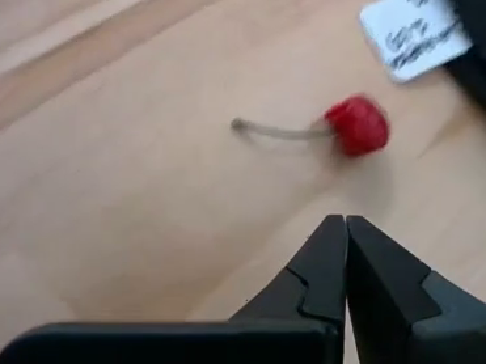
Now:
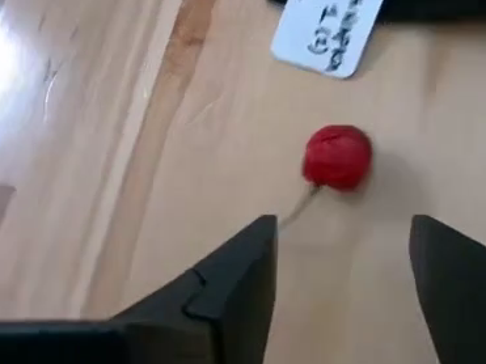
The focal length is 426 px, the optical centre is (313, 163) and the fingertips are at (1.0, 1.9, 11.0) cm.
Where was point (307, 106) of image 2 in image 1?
[354, 74]
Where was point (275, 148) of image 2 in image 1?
[310, 80]
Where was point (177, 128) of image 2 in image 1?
out of view
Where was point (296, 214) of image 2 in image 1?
[291, 139]
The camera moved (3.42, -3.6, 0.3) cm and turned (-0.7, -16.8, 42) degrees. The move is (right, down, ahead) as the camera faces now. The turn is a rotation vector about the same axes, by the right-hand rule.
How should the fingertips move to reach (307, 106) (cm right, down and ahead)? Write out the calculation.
Same point in image 1: (354, 74)
Lens distortion: small
Without the rotation = (354, 74) rotated by (0.7, 16.8, -42) degrees = (398, 15)
Shift in x = 398 - 307 = 91 px
Pixels from centre = 398 - 313 = 85 px
Depth = (focal length · move right - pixels from centre · move ahead) / shift = (426 · 3.42 - 85 · 0.3) / 91 = (1456.92 - 25.5) / 91 = 1431.42 / 91 = 15.7 cm
Right of the camera = (x - centre x) · depth / focal length = (307 - 313) · 15.7 / 426 = -0.2 cm
Down from the camera = (y - centre y) · depth / focal length = (106 - 163) · 15.7 / 426 = -2.1 cm
Offset = (right, down, depth) - fingertips = (-0.2, -2.1, 15.7) - (1.0, 1.9, 11.0) = (-1.2, -4.0, 4.7) cm
Between the fingers? no
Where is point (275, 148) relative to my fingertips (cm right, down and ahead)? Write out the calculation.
Same point in image 1: (310, 80)
Lens distortion: small
Without the rotation = (310, 80) rotated by (0.7, 16.8, -42) degrees = (368, 53)
Shift in y = 53 - 148 = -95 px
Pixels from centre = 53 - 163 = -110 px
Depth = (focal length · move down - pixels from centre · move ahead) / shift = (426 · (-3.6) - (-110) · 0.3) / (-95) = (-1533.6 - (-33)) / (-95) = -1500.6 / (-95) = 15.8 cm
Right of the camera = (x - centre x) · depth / focal length = (275 - 313) · 15.8 / 426 = -1.4 cm
Down from the camera = (y - centre y) · depth / focal length = (148 - 163) · 15.8 / 426 = -0.6 cm
Offset = (right, down, depth) - fingertips = (-1.4, -0.6, 15.8) - (1.0, 1.9, 11.0) = (-2.4, -2.5, 4.8) cm
Between the fingers? no
